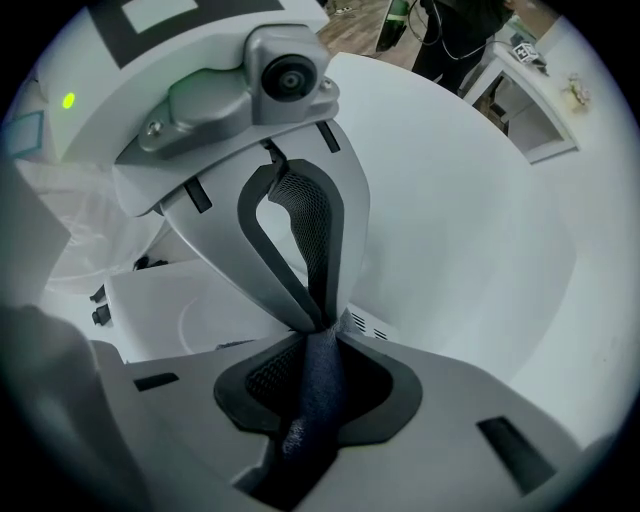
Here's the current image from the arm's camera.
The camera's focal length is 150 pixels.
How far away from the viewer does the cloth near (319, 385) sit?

5.9 centimeters

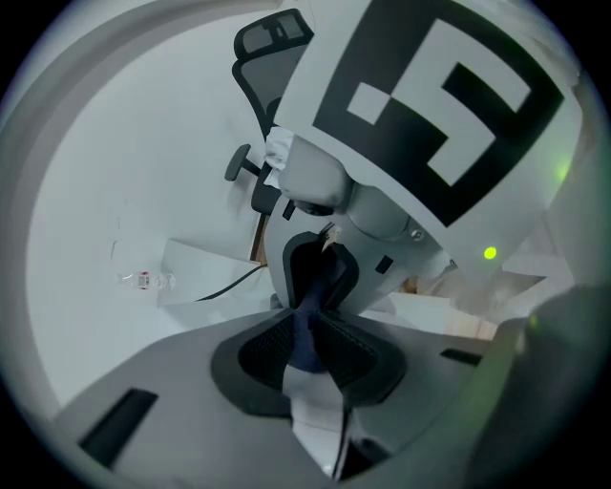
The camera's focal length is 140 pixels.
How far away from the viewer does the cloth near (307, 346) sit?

7.8 centimeters

